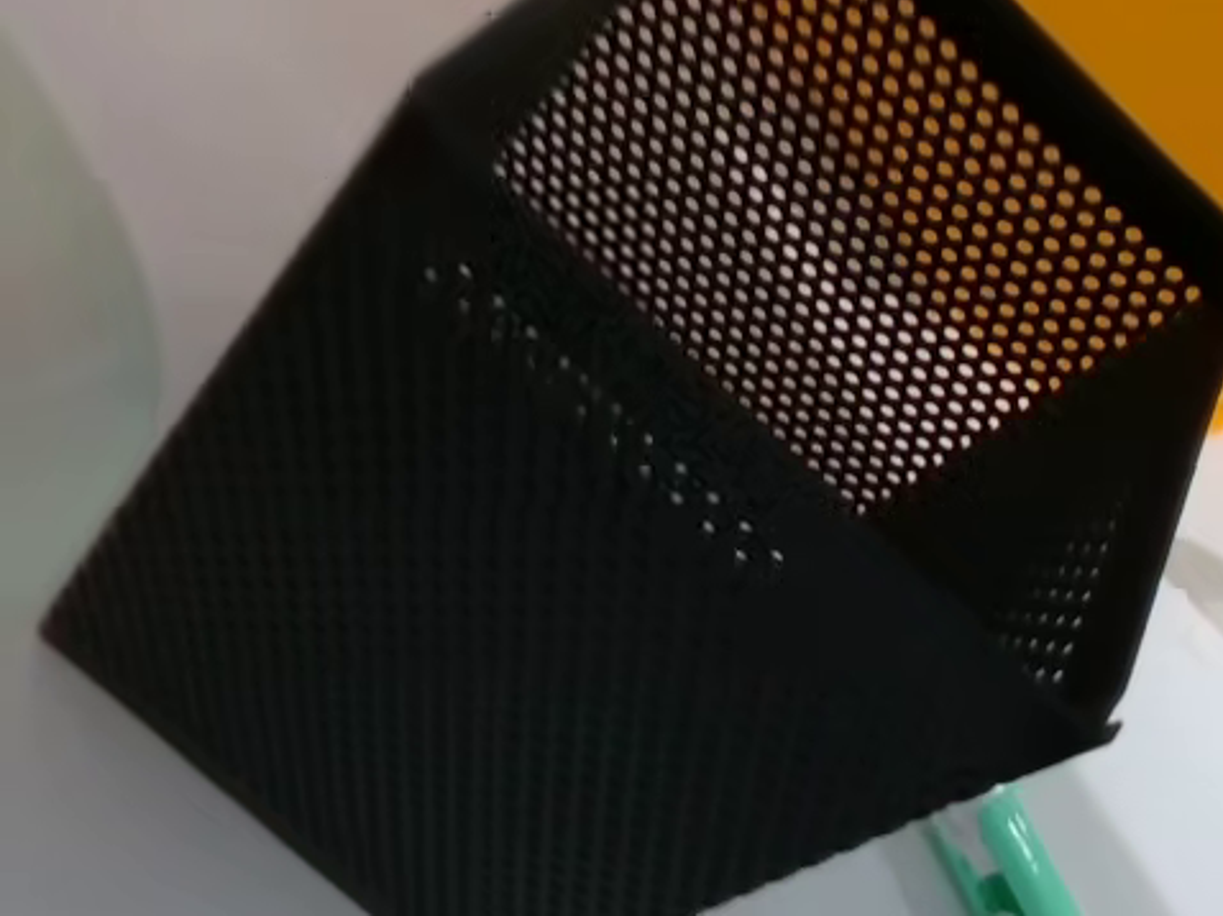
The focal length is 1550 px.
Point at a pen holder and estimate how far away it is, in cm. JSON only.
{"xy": [669, 505], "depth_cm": 12.4}
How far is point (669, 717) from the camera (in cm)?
14.1
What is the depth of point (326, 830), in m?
0.178
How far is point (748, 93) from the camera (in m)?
0.186
